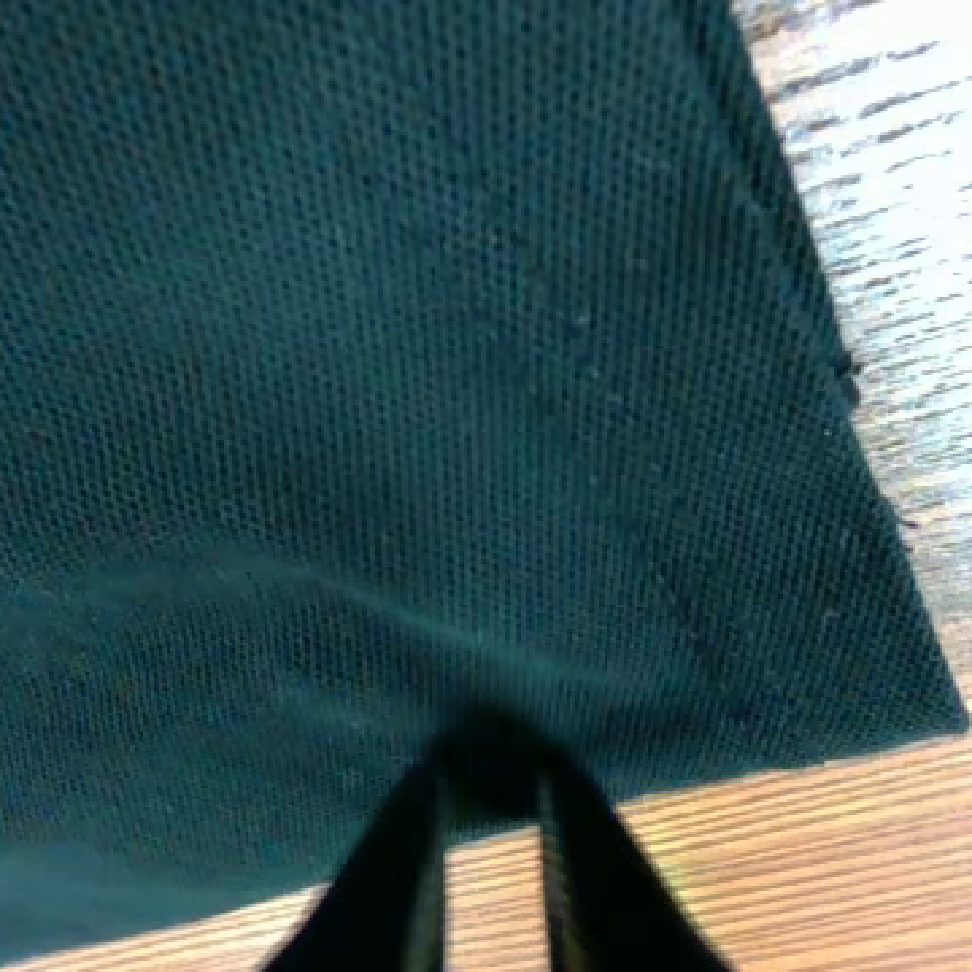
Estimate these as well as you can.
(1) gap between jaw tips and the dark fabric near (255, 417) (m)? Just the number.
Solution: 0.053
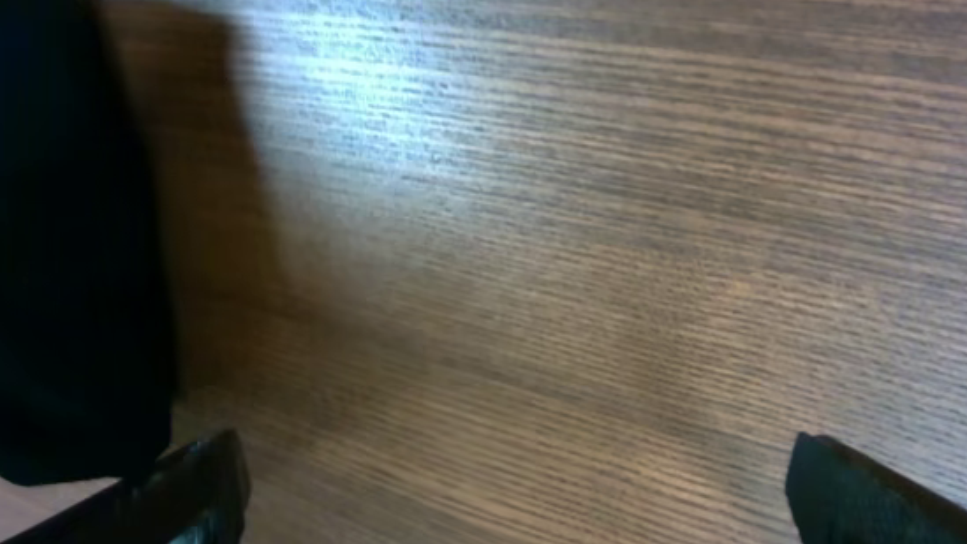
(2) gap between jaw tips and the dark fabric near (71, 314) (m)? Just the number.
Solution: 0.172
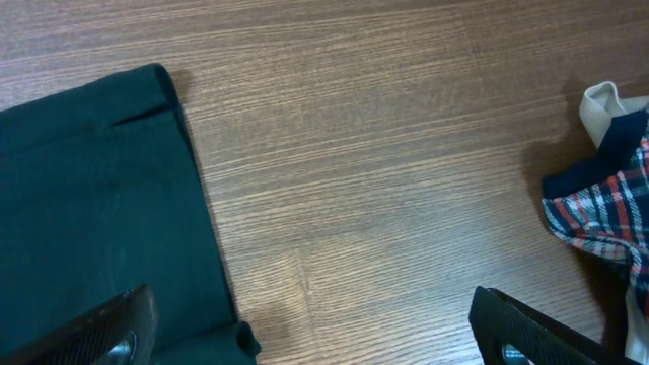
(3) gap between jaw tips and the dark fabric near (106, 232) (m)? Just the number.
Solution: 0.195
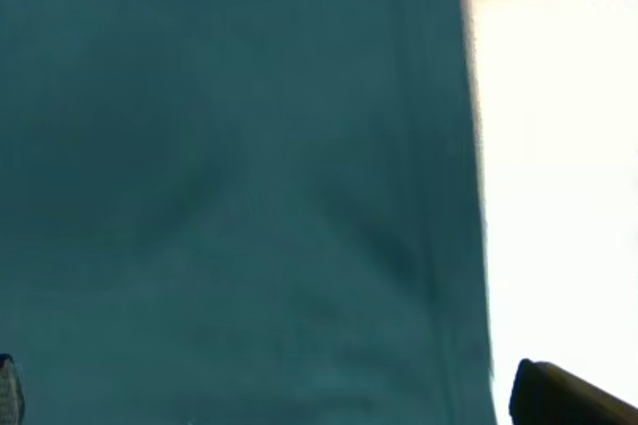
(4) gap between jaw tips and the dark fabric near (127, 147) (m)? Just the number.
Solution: 0.115
